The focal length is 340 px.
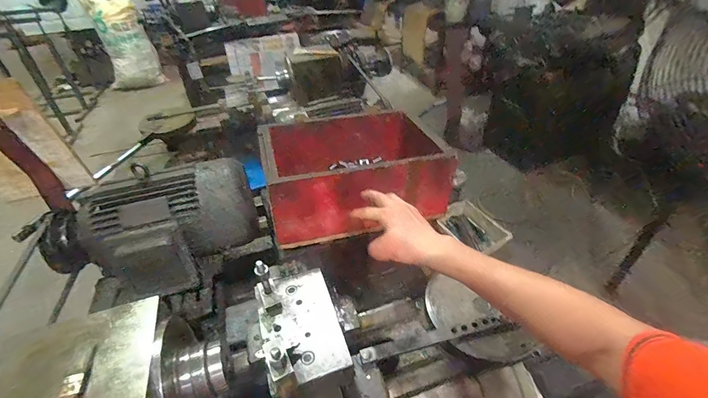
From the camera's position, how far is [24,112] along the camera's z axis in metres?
0.68

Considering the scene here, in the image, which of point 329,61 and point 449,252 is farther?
point 329,61

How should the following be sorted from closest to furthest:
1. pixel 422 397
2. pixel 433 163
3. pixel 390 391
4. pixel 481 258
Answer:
pixel 481 258 → pixel 390 391 → pixel 422 397 → pixel 433 163

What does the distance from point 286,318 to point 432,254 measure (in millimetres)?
252

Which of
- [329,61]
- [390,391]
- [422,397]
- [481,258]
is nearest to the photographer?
[481,258]

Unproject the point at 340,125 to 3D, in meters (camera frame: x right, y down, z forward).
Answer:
(-0.032, -0.173, 0.812)

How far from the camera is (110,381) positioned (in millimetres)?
368

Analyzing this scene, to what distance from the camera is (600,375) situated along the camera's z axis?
344 mm

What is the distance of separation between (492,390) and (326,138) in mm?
612

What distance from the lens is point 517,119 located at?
886 mm

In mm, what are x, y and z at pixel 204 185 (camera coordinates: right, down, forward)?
(-293, -27, 677)

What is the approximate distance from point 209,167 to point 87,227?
23.7 cm

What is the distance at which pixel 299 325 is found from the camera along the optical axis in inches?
20.65

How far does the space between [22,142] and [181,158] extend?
627 millimetres

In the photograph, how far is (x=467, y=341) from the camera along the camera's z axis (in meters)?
0.55

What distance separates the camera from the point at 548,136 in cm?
85.4

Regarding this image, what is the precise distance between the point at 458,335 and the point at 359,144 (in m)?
0.48

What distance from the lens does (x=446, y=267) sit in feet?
1.42

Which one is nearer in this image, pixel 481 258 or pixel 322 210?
pixel 481 258

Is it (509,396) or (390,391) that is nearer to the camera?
(390,391)

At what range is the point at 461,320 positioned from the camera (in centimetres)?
56.4

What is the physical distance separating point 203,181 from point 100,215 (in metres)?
0.19

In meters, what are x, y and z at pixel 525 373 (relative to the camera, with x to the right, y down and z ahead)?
(0.303, 0.307, 0.605)
